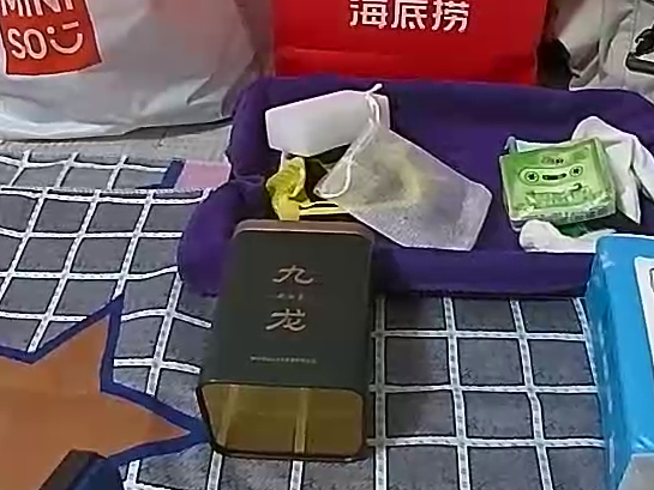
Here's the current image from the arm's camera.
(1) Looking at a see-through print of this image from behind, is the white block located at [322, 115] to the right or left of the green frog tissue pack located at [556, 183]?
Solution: Right.
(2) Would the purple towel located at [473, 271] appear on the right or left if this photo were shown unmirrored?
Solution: Right.
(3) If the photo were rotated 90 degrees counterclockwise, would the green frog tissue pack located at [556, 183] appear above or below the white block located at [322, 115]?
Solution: Above.
